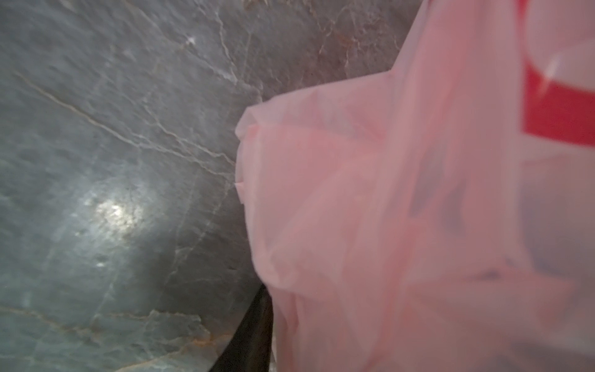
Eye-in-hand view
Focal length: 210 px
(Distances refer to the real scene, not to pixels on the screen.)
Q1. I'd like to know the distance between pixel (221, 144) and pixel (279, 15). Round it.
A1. around 0.05 m

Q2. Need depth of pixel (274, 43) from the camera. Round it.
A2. around 0.08 m

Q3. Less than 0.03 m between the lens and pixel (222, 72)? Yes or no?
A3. no

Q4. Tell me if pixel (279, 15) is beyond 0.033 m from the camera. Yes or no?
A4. yes

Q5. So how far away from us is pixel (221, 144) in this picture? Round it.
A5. around 0.08 m

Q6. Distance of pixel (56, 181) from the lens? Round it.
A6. around 0.06 m

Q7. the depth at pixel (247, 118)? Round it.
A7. around 0.08 m

